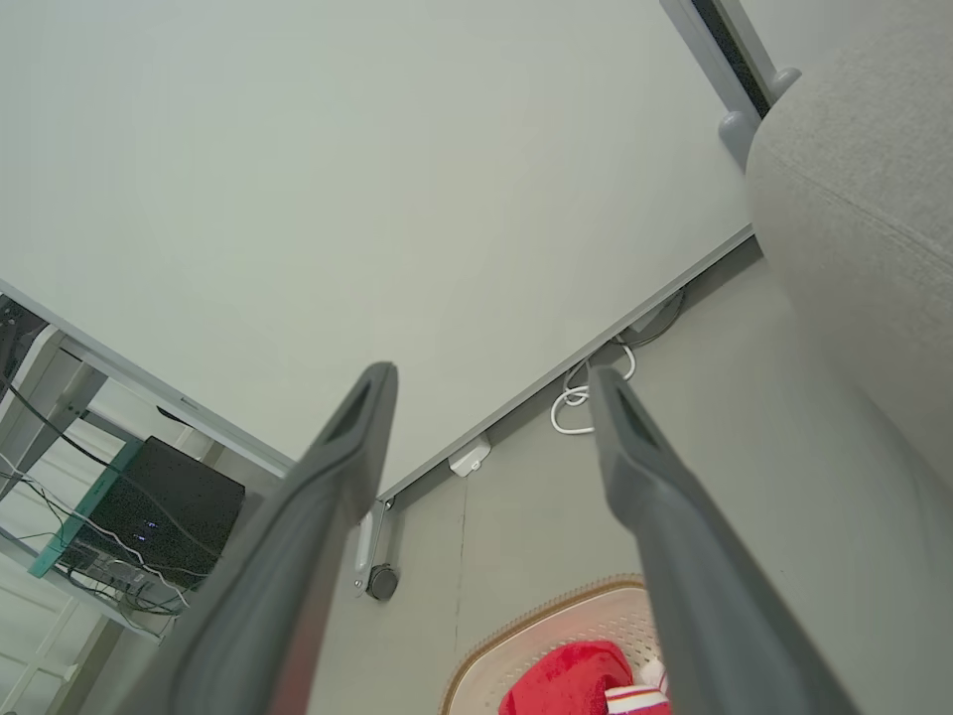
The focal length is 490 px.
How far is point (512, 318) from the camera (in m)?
0.802
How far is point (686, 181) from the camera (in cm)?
68.7
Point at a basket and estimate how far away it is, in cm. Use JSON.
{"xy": [600, 612], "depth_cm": 46.3}
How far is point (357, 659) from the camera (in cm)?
88.0
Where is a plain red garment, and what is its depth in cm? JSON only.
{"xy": [560, 688], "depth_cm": 43.6}
